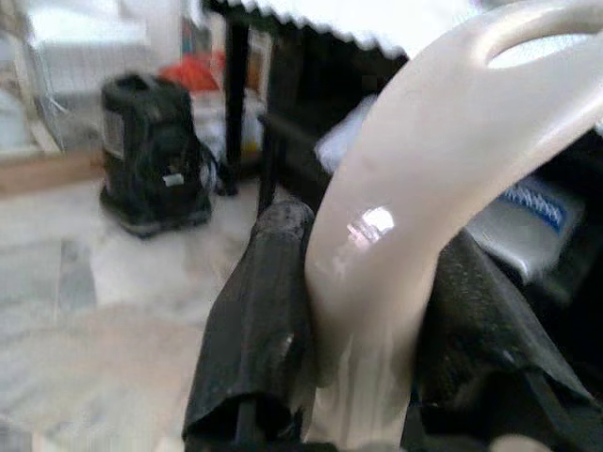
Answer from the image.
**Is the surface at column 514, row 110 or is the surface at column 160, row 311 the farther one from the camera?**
The surface at column 160, row 311

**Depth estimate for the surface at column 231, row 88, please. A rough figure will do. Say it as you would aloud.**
One thousand one hundred thirty-seven millimetres

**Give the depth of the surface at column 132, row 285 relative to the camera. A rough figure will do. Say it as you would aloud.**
Nine hundred sixty millimetres

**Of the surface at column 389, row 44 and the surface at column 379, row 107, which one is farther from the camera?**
The surface at column 389, row 44

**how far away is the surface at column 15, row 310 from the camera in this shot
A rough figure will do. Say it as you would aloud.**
Eight hundred sixty-seven millimetres

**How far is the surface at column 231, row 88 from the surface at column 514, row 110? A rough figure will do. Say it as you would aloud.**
One thousand one hundred fifty-seven millimetres

